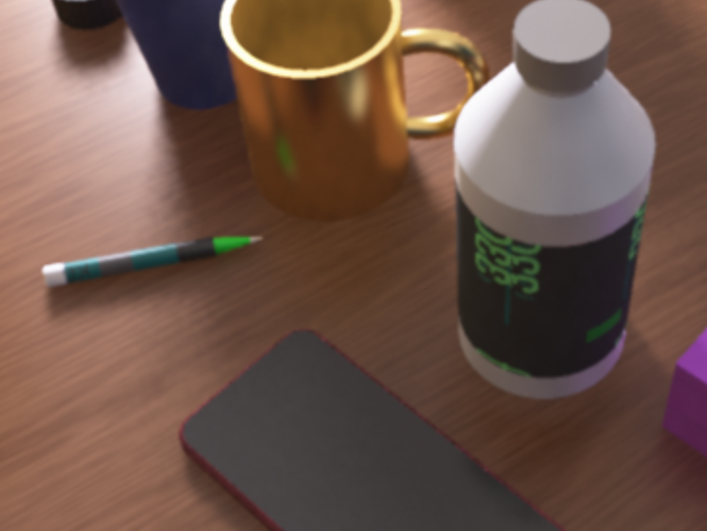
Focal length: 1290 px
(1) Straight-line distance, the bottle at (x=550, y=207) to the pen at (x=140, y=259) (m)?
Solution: 0.208
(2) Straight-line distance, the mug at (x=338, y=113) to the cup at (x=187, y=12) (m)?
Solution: 0.091
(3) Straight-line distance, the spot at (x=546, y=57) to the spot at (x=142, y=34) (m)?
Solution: 0.246
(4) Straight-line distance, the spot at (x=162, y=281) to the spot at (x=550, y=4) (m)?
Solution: 0.227
